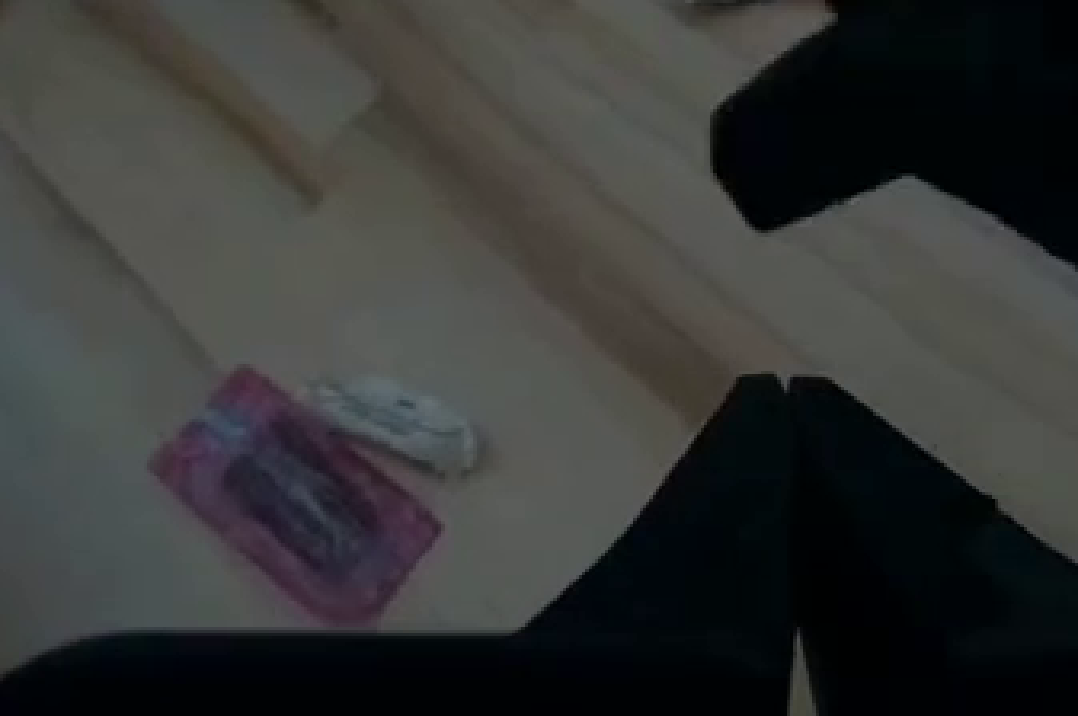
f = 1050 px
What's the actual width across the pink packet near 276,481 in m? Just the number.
0.05
